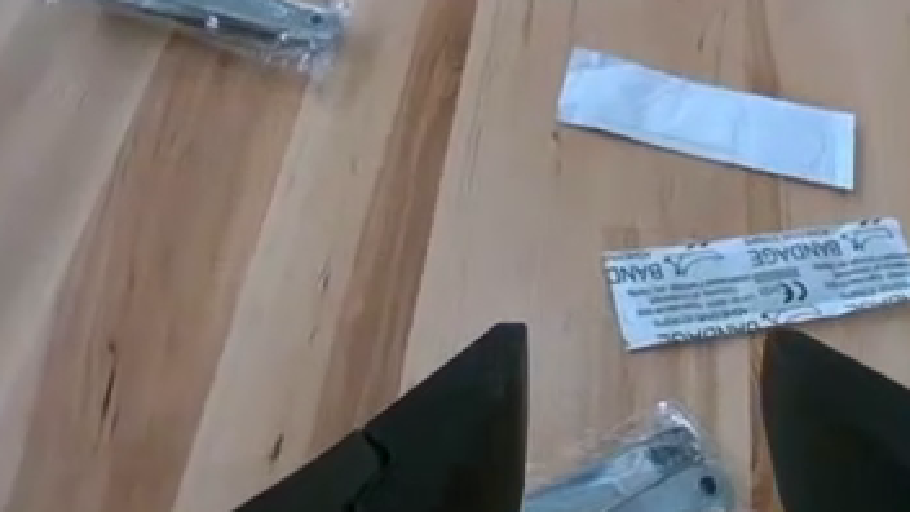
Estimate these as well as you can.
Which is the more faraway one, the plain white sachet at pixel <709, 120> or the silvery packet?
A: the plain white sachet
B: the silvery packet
A
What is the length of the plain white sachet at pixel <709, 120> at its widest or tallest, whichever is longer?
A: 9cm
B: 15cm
A
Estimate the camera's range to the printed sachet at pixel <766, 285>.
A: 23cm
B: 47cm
A
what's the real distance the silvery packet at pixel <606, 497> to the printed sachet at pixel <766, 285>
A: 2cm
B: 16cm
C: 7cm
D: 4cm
C
